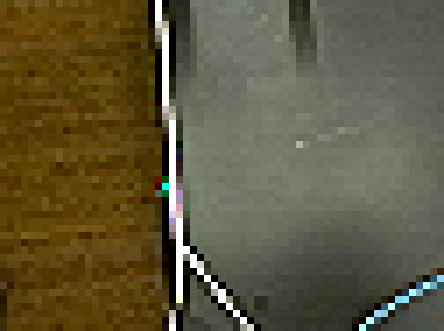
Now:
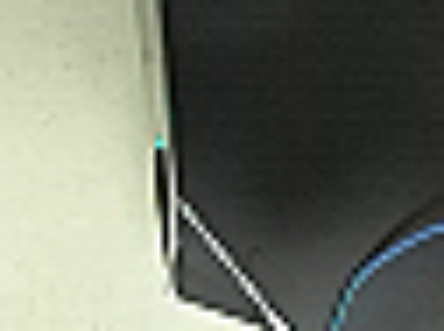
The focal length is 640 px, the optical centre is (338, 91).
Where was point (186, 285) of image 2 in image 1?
out of view
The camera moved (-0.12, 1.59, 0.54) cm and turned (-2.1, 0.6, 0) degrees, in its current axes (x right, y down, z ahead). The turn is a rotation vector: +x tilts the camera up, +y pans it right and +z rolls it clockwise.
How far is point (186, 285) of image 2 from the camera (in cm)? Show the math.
Same point in image 1: out of view, so can't triangulate
Depth by eye ≈ 42.5 cm
